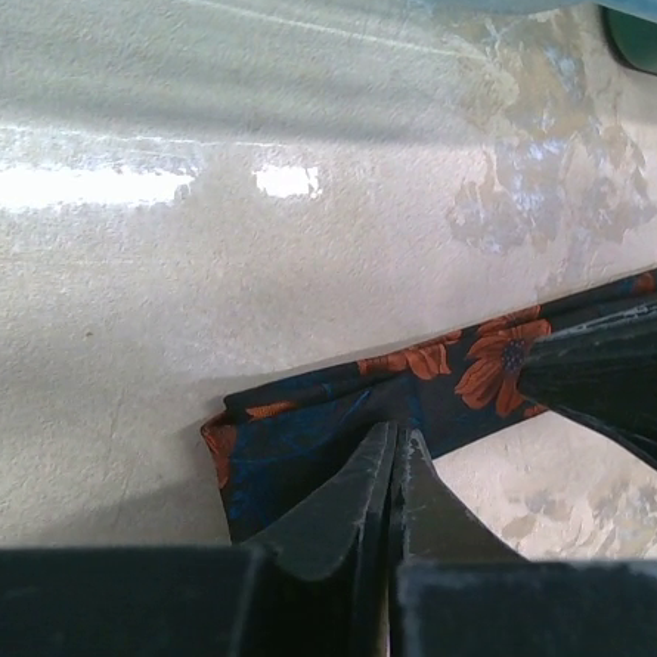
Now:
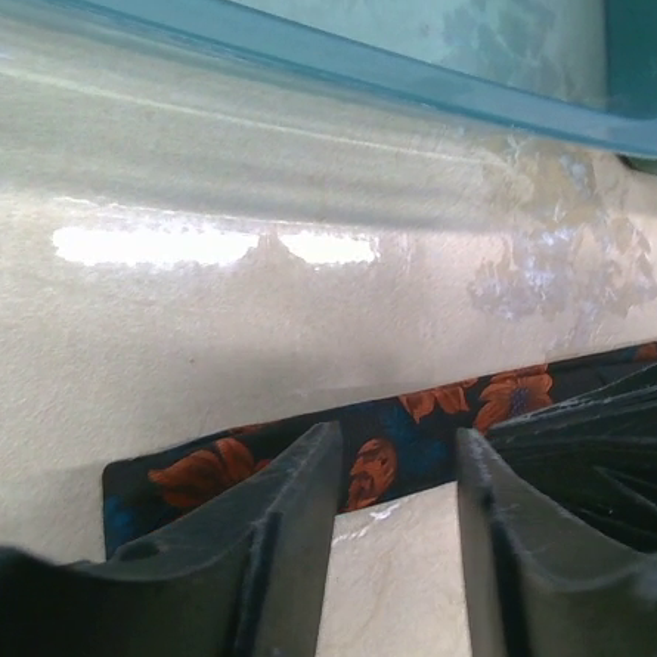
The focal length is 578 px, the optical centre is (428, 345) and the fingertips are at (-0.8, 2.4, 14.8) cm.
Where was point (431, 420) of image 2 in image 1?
[403, 389]
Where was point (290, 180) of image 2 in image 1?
[206, 76]
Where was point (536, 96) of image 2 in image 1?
out of view
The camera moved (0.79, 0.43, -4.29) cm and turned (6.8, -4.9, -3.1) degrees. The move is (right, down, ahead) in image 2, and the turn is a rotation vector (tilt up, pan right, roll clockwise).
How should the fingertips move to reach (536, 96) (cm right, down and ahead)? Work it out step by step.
Match in image 1: out of view, so can't triangulate
Depth by eye ≈ 15.3 cm
Right of the camera = (x - centre x) · depth / focal length = (536 - 428) · 15.3 / 578 = 2.9 cm
Down from the camera = (y - centre y) · depth / focal length = (96 - 345) · 15.3 / 578 = -6.6 cm
Offset = (right, down, depth) - fingertips = (2.9, -6.6, 15.3) - (-0.8, 2.4, 14.8) = (3.7, -9.0, 0.5) cm
If I closed now, would that point be between the fingertips? no
